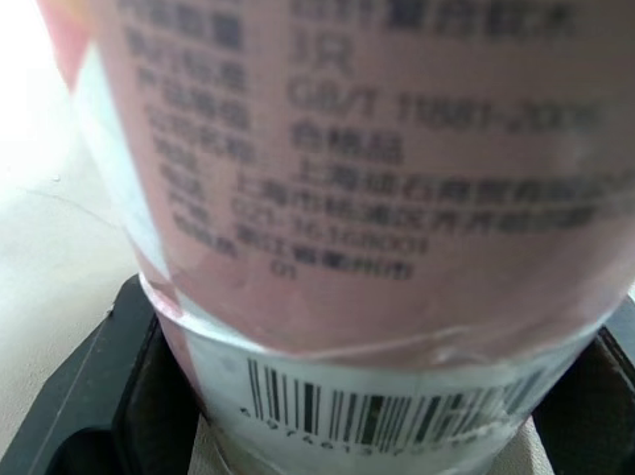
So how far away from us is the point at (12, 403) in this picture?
It's 3.5 inches away.

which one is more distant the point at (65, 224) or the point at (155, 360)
I think the point at (65, 224).

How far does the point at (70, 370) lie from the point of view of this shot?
I'd say 2.5 inches.

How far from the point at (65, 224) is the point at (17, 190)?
They're about 0.7 inches apart.

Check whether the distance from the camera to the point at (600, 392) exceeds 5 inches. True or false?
false

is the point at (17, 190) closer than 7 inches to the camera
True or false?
true

